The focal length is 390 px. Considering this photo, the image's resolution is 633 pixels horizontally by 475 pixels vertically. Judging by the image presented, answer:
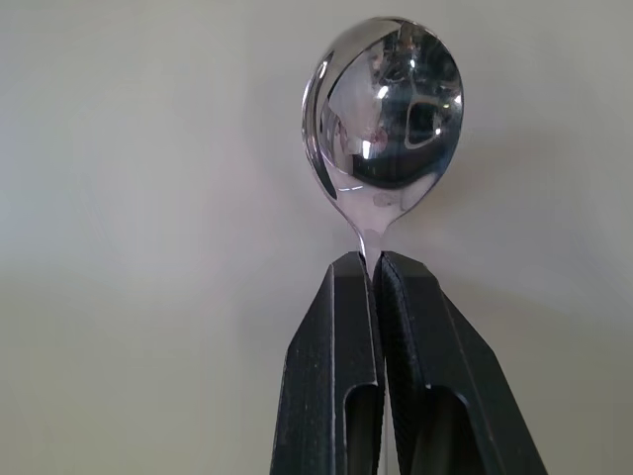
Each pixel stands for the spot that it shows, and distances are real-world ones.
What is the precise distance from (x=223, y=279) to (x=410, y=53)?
0.245 feet

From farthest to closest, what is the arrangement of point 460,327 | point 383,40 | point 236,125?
point 236,125, point 383,40, point 460,327

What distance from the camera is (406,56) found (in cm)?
9.4

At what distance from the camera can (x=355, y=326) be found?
67mm

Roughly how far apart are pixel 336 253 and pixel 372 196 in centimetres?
1.9

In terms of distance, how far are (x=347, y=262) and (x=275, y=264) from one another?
0.079 ft

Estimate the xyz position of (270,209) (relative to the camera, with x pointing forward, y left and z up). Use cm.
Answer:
(11.1, 1.2, 0.8)

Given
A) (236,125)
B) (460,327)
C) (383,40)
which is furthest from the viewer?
(236,125)

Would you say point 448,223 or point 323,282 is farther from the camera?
point 448,223

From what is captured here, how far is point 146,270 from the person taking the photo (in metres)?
0.109

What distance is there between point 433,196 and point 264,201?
0.156 feet

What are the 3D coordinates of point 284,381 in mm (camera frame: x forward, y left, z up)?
(62, 5, -23)

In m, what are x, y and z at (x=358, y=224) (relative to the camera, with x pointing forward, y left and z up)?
(0.098, -0.011, 0.003)

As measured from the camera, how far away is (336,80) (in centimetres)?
9.5

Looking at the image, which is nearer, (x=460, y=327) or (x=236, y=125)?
(x=460, y=327)

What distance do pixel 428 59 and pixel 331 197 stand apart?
0.041 meters

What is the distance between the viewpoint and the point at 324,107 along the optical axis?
0.315ft

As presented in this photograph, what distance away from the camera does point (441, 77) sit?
0.095 meters

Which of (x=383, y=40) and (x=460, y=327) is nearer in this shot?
(x=460, y=327)

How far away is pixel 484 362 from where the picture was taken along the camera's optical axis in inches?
2.48

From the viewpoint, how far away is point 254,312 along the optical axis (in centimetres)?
10.3

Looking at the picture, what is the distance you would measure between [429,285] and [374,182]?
0.104ft

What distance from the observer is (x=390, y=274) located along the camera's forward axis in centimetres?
8.5
